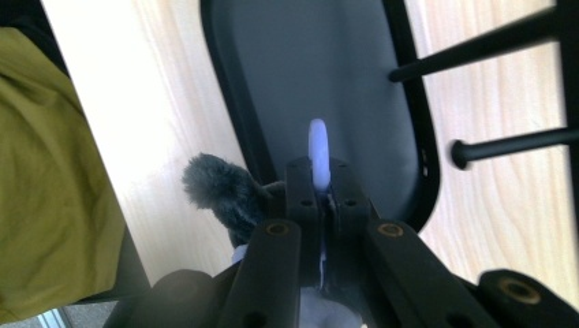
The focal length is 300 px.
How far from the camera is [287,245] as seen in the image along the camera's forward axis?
2.56 inches

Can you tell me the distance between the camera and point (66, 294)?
37.6 centimetres

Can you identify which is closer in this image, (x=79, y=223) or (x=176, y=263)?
(x=176, y=263)

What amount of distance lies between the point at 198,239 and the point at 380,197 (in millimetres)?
180

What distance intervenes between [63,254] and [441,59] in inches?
16.87

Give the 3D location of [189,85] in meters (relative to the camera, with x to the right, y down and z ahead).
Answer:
(-0.089, -0.070, 0.264)

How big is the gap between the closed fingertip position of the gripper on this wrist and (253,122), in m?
0.167

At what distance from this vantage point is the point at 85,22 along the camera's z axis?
10.09 inches

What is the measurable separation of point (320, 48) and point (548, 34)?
17.6 centimetres

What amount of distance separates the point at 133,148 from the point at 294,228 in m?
0.255

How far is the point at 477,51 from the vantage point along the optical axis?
13.8 centimetres

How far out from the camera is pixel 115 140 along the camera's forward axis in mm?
276

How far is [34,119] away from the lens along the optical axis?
30.0 cm

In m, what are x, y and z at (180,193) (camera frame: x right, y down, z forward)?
(-0.104, 0.028, 0.284)

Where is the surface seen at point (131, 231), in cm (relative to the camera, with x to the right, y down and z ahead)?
(-15.6, 6.8, 29.4)

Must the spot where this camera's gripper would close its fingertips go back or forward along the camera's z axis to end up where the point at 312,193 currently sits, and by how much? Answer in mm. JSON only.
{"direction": "back", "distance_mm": 27}

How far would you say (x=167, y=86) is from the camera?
26.5 centimetres

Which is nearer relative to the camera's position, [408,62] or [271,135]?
[408,62]

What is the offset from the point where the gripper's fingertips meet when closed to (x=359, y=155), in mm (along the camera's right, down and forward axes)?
(55, -14, 156)

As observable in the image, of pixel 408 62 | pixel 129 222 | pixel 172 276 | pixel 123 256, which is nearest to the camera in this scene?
pixel 172 276

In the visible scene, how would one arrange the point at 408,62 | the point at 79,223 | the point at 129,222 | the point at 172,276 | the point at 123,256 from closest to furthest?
the point at 172,276 → the point at 408,62 → the point at 129,222 → the point at 79,223 → the point at 123,256

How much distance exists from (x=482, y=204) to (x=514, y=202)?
0.029 m

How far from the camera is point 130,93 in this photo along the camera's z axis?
0.876ft

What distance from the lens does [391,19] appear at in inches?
9.58

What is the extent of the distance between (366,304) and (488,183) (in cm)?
26.2

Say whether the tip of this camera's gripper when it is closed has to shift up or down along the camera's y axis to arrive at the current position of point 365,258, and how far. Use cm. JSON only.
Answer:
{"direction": "down", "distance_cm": 1.8}

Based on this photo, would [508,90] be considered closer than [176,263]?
Yes
